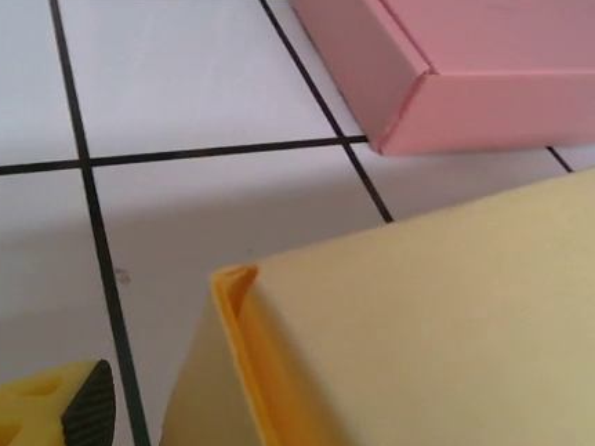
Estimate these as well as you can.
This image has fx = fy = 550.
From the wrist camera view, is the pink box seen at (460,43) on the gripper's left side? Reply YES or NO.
NO

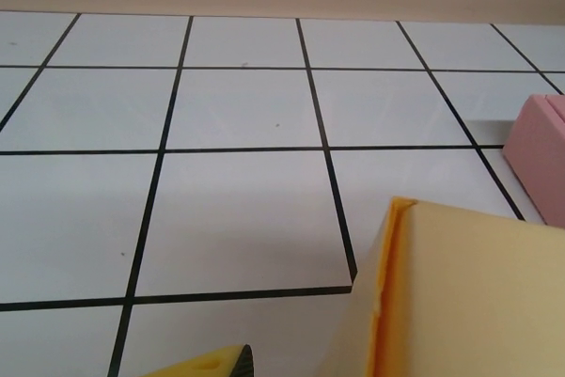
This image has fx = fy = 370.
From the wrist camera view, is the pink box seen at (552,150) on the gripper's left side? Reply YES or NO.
NO

